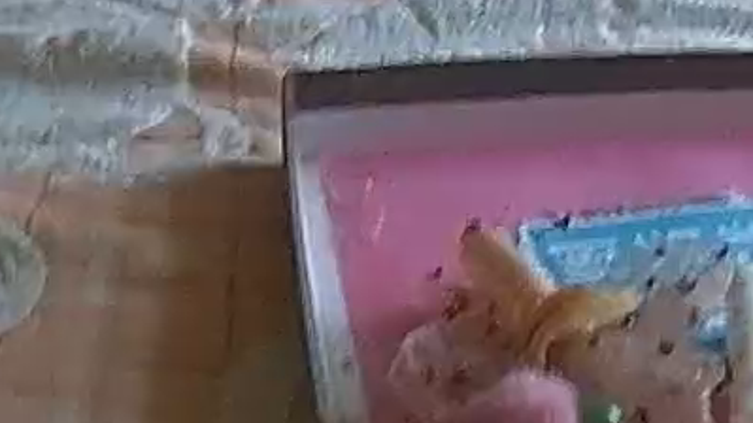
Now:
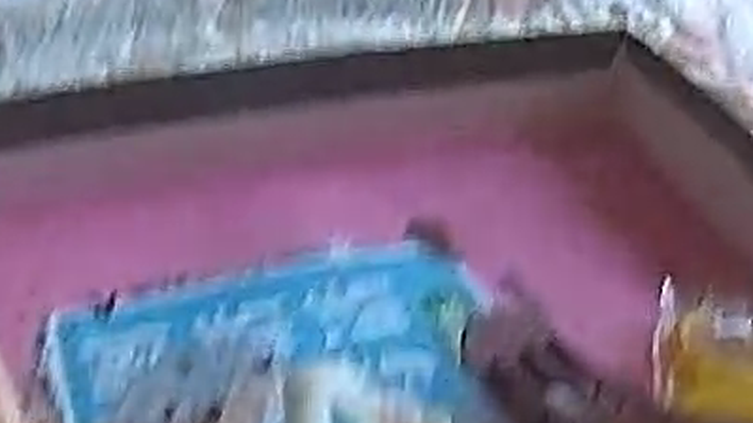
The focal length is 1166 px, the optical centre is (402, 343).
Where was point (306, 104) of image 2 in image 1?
[704, 90]
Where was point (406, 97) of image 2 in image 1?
out of view
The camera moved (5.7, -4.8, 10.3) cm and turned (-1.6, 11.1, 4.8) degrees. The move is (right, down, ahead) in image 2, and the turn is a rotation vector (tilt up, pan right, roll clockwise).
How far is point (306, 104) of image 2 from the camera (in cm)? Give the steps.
Same point in image 1: (704, 90)
Lens distortion: too large to triangulate
Depth by eye ≈ 38.6 cm
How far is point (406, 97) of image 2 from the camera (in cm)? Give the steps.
Same point in image 1: out of view, so can't triangulate
Depth by eye ≈ 39.7 cm
